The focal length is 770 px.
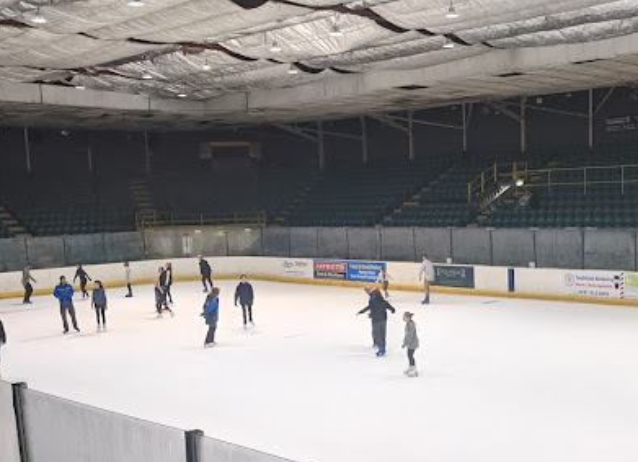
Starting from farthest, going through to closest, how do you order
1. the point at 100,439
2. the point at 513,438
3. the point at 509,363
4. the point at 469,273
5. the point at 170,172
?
the point at 170,172 → the point at 469,273 → the point at 509,363 → the point at 513,438 → the point at 100,439

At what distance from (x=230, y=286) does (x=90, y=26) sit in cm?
1457

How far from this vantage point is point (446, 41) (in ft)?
66.0

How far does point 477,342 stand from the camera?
668 inches

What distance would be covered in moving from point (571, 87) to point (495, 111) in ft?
17.6

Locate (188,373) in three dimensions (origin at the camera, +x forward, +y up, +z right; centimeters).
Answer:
(1441, -267, -245)

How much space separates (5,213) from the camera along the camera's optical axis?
33463mm

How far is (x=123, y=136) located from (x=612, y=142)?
23368mm

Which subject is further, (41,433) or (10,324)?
(10,324)

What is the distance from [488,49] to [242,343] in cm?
1111

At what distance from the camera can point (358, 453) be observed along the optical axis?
375 inches

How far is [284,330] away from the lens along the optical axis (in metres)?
19.3

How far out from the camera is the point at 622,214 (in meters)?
24.7

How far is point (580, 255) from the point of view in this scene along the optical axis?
914 inches

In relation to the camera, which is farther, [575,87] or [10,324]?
[575,87]

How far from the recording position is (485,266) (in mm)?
25355

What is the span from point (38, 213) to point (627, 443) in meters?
29.5

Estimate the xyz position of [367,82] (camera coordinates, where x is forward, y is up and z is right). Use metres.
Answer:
(26.26, 4.99, 1.66)

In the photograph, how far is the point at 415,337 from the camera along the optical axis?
13.8m

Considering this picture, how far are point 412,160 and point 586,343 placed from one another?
20.1 meters

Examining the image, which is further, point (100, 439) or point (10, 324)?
point (10, 324)

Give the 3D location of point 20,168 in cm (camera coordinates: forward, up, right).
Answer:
(3650, 286, -1392)

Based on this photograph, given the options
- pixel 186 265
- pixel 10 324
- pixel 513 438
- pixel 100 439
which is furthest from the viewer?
pixel 186 265
